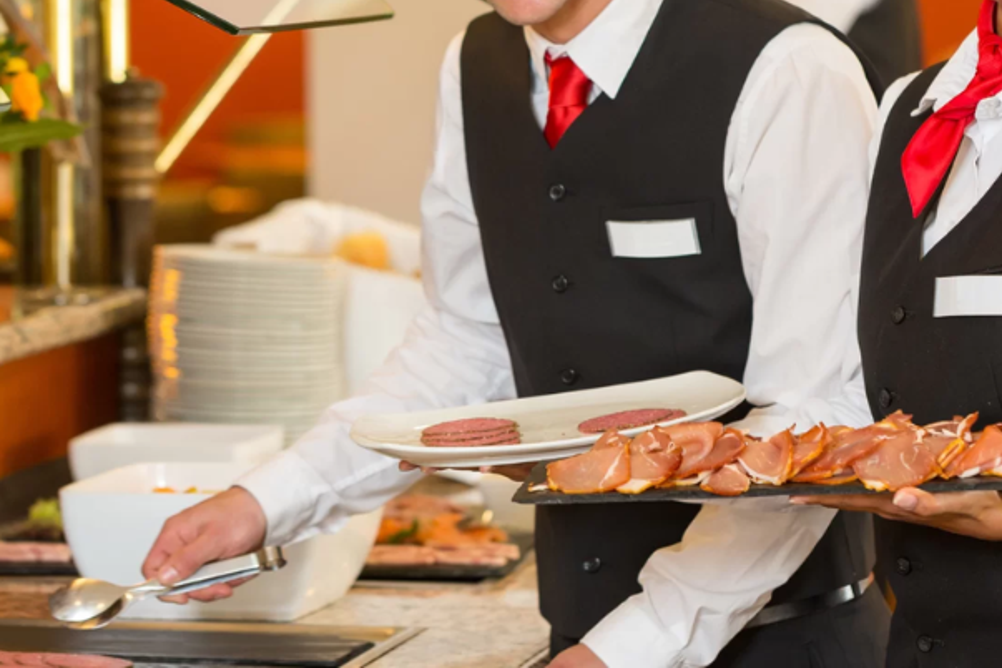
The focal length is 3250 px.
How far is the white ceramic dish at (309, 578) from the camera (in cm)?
312.7
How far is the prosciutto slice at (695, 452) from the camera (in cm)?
264.2
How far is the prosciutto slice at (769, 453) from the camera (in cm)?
259.6
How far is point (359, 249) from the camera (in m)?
3.971
